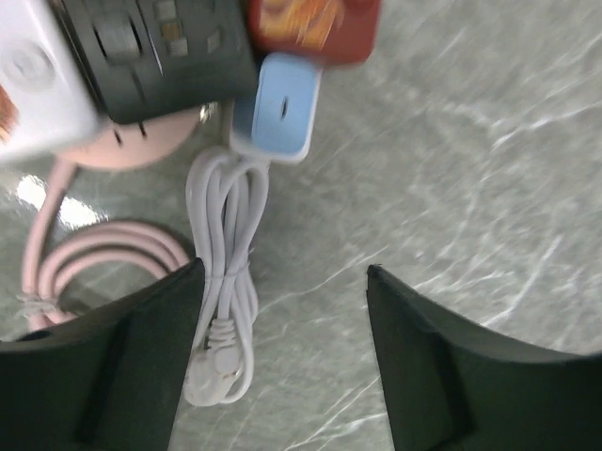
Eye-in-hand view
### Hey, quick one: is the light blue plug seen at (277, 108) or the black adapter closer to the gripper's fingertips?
the light blue plug

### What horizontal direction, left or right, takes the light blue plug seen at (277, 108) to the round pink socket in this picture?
left

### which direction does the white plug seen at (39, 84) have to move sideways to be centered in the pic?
right

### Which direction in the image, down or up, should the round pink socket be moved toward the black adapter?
up

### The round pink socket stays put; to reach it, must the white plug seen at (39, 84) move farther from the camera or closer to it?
farther

